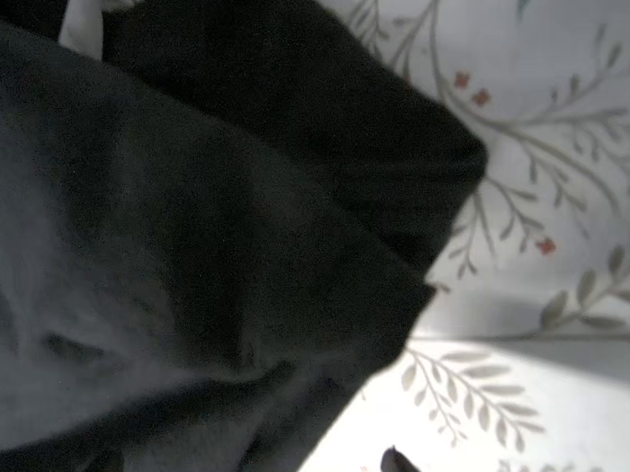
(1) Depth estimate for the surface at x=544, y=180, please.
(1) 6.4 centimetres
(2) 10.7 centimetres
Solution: 2
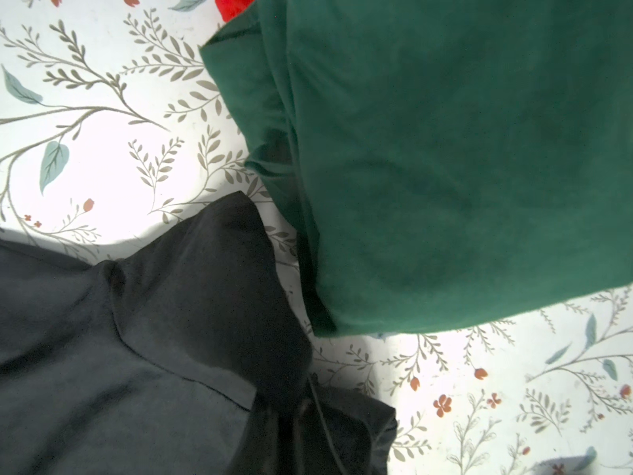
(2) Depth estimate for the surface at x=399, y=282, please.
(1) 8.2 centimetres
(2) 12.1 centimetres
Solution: 2
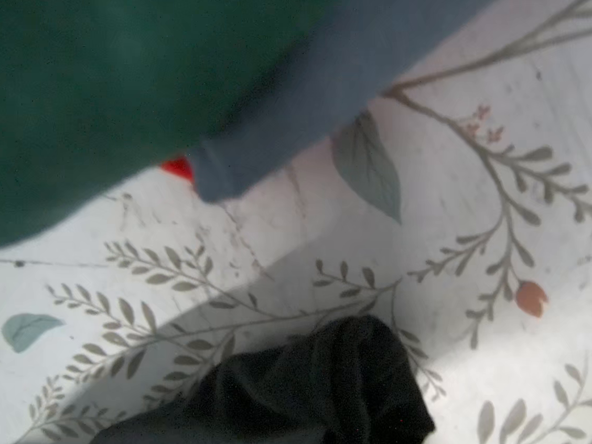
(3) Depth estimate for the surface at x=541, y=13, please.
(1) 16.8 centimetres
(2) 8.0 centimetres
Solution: 2
